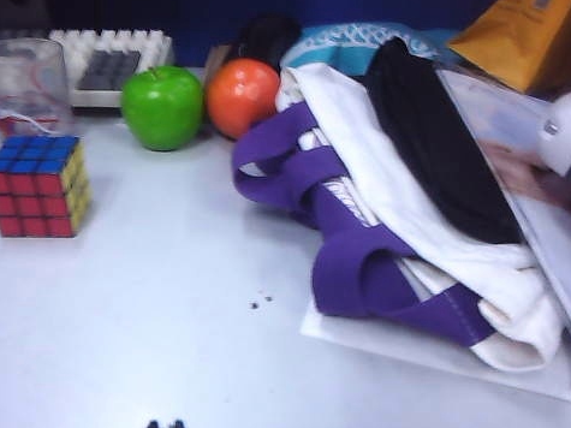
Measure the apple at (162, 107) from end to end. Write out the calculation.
Physical size ≈ 7.8 cm
Opposite edges: (162, 66), (162, 150)
Size in the image = 150 - 66 = 84 px
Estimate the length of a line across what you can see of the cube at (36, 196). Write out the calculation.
Physical size ≈ 7.7 cm
Opposite edges: (36, 136), (36, 236)
Size in the image = 236 - 136 = 100 px
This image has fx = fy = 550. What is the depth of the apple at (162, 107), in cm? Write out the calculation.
Distance from the camera = focal length × physical size / size in the image = 550 × 7.8 / 84 = 51.1 cm
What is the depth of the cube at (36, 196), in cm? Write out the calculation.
Distance from the camera = focal length × physical size / size in the image = 550 × 7.7 / 100 = 42.4 cm
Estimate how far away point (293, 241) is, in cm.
40.7
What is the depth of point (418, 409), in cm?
28.5
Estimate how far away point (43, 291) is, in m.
0.364
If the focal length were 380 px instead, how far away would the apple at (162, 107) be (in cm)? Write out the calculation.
Distance from the camera = focal length × physical size / size in the image = 380 × 7.8 / 84 = 35.3 cm
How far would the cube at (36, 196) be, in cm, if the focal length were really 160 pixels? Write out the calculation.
Distance from the camera = focal length × physical size / size in the image = 160 × 7.7 / 100 = 12.3 cm
